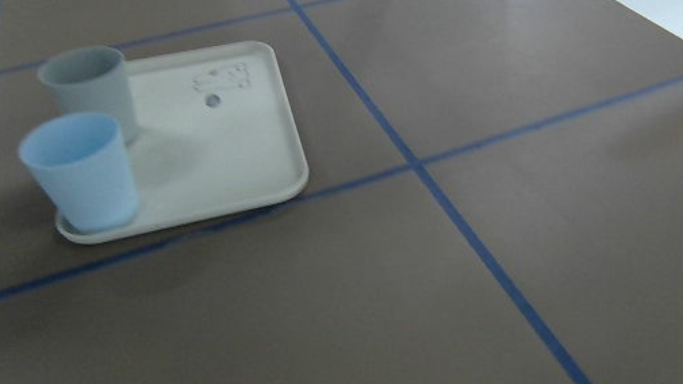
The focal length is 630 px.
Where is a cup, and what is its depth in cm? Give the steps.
Location: (100, 177)
Opposite edges: (62, 117), (95, 231)
Size in the image = sqrt((95 - 62)**2 + (231 - 117)**2) = 119 px
Real size ~ 10.0 cm
Distance = focal length * real size / size in the image = 630 * 10.0 / 119 = 52.9 cm
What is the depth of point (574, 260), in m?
0.50
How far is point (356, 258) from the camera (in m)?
0.51
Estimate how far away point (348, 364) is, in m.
0.44
